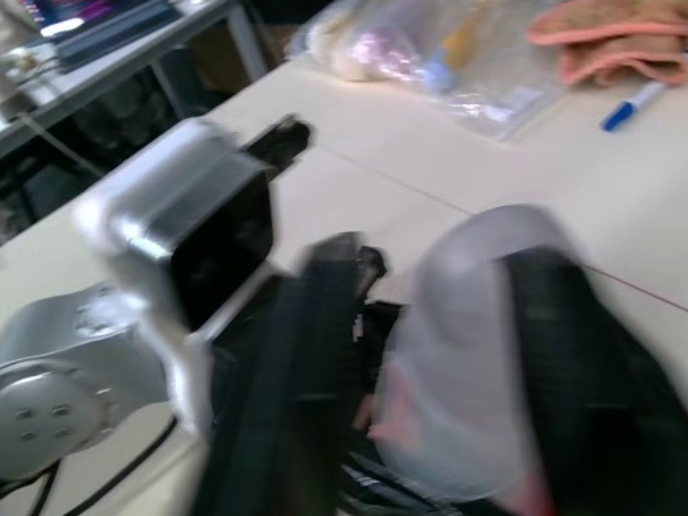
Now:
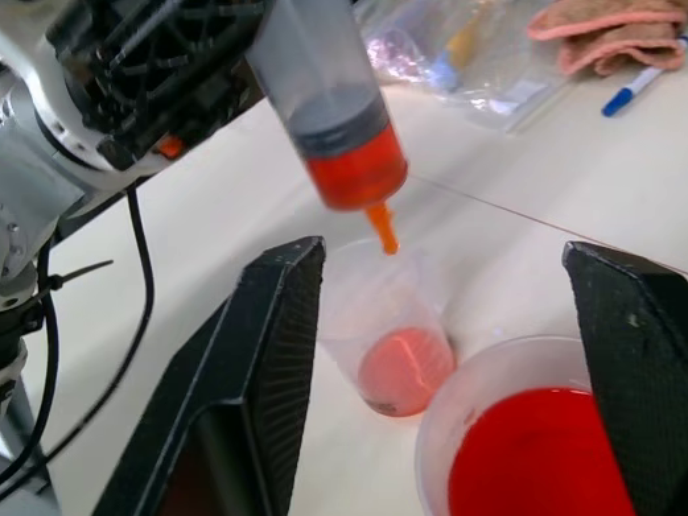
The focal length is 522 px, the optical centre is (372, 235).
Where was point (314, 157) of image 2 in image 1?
moved
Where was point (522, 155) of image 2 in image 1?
[515, 167]
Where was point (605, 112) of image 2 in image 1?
[605, 127]
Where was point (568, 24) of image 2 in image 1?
[570, 30]
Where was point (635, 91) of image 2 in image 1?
[637, 106]
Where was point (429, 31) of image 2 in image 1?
[424, 27]
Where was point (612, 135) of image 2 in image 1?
[610, 151]
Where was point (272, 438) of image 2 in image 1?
on the gripper
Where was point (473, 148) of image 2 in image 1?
[464, 156]
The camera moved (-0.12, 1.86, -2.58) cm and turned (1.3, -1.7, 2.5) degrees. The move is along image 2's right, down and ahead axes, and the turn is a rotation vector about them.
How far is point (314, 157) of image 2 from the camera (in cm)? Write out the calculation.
Match in image 1: it moved, so can't triangulate
Depth ≈ 18.5 cm
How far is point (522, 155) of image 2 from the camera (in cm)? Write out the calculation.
Match in image 1: (515, 167)
Lens distortion: small
Without the rotation = (515, 167) rotated by (-1.3, 1.7, -2.5) degrees = (528, 172)
Disparity in y = 172 - 155 = 17 px
Pixels from centre = 172 - 235 = -63 px
Depth = (focal length × move down - pixels from centre × move ahead) / disparity = (522 × 1.86 - (-63) × (-2.58)) / 17 = (970.92 - 162.54) / 17 = 808.38 / 17 = 47.6 cm
